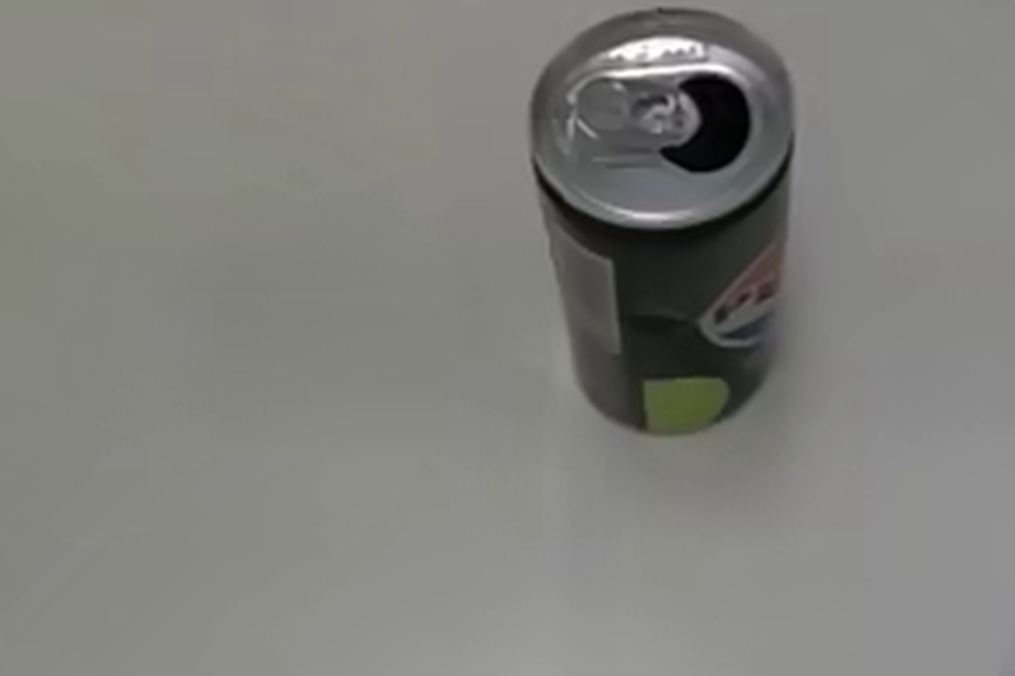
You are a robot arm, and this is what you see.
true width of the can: 4.9 cm
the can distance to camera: 26.6 cm
